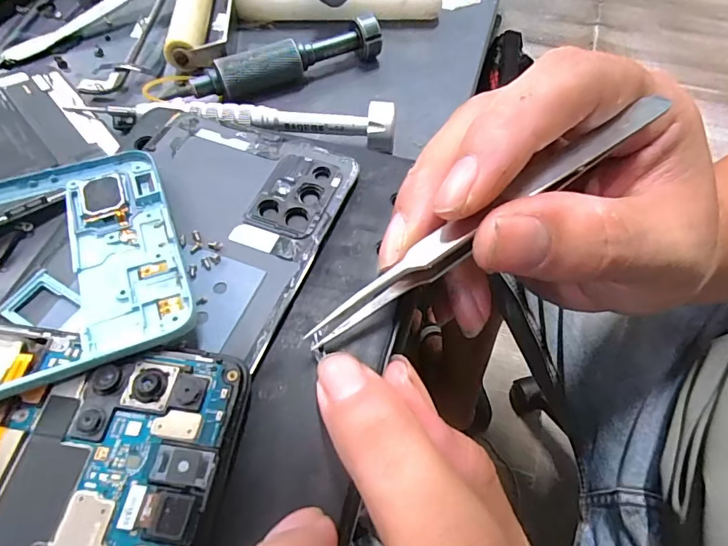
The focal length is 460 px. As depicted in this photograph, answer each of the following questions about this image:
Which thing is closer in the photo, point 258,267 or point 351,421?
point 351,421

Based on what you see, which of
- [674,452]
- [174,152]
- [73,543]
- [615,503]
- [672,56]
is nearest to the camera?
[73,543]

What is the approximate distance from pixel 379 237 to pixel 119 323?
7.5 centimetres

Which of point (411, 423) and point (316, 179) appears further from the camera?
point (316, 179)

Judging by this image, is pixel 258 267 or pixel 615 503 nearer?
pixel 258 267

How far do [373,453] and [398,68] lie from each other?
178 millimetres

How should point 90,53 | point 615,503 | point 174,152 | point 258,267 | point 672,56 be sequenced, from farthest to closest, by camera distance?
point 672,56
point 615,503
point 90,53
point 174,152
point 258,267

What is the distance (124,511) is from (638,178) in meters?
0.163

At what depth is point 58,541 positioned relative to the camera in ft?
0.300

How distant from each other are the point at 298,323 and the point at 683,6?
1966 mm

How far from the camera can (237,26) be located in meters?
0.224

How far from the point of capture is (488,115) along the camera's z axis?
0.115m

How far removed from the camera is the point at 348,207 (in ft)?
0.488

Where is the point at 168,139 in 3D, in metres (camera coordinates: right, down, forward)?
(-0.068, -0.046, 0.160)

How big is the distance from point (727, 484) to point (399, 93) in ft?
0.912

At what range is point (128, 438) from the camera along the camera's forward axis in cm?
10.2

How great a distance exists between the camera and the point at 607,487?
355 millimetres

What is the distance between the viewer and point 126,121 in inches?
7.27

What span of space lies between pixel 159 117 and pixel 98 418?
11.1 cm

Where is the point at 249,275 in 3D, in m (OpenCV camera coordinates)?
(-0.033, 0.001, 0.133)

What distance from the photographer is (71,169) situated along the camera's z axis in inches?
5.72

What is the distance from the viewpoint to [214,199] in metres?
0.149

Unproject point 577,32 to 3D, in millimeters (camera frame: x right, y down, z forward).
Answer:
(676, -762, 1461)
